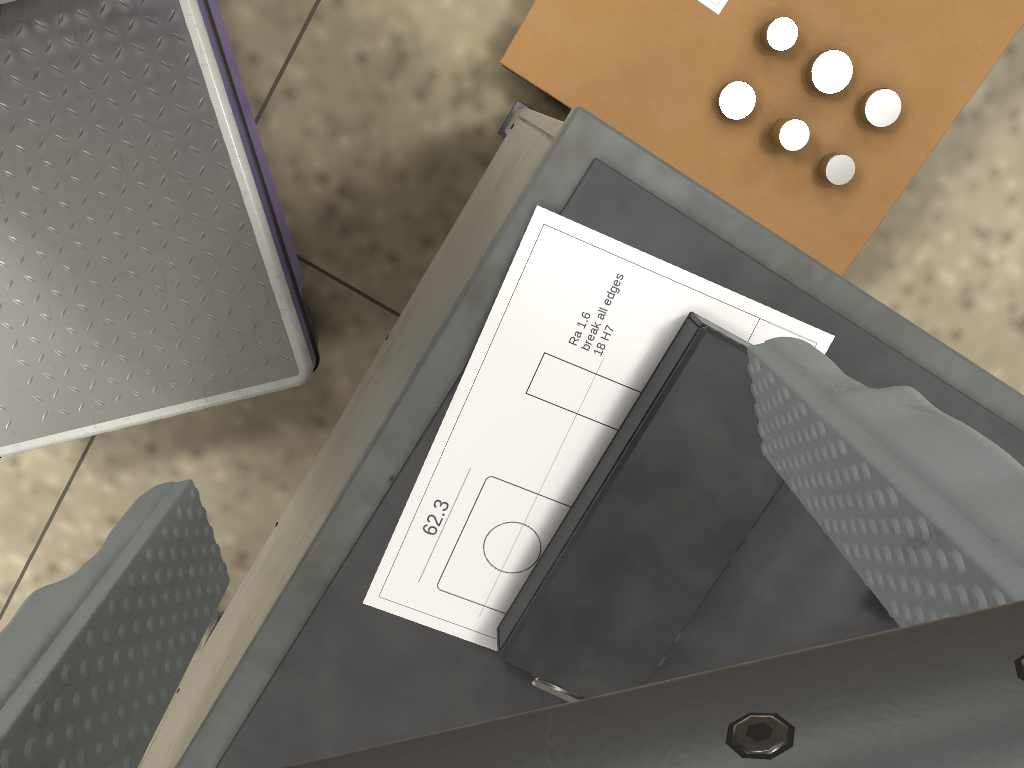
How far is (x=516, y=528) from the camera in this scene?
0.630 metres

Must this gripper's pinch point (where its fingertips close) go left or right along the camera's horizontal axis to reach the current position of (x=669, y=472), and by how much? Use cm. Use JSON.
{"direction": "right", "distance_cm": 10.4}

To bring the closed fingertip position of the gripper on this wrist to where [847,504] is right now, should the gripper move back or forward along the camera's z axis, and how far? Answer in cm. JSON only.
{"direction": "back", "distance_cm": 5.0}

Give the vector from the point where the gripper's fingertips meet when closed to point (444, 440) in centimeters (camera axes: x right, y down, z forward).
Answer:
(-3.8, 2.1, 42.3)

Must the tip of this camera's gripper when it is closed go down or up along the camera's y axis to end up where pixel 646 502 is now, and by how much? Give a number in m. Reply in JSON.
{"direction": "down", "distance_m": 0.058}

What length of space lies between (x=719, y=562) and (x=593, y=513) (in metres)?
0.090

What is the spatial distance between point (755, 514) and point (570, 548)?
0.119m

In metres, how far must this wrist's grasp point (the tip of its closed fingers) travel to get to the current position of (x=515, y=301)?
0.403

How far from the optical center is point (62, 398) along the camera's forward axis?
4.430ft

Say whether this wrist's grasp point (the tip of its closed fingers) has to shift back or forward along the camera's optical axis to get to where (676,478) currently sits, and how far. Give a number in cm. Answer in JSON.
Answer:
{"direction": "forward", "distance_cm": 39.4}

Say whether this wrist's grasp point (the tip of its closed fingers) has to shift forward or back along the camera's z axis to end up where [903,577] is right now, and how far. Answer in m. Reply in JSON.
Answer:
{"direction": "back", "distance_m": 0.065}

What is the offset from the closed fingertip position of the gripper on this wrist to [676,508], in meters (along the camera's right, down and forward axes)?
(0.110, 0.062, 0.400)

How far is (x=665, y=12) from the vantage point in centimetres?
128.7

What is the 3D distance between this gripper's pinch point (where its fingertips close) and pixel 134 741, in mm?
78

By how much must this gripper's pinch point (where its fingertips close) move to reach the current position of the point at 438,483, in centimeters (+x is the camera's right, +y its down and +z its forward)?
(-4.3, 5.0, 43.2)

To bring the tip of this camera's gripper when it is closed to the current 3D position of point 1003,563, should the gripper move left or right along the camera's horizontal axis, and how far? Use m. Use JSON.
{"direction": "right", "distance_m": 0.057}

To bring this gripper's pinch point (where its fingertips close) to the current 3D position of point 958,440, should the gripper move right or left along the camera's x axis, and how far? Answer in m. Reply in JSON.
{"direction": "right", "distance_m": 0.065}

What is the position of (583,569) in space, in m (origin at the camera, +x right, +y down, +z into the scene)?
(0.046, 0.119, 0.596)

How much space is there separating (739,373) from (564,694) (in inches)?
9.76

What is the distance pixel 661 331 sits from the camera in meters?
0.591
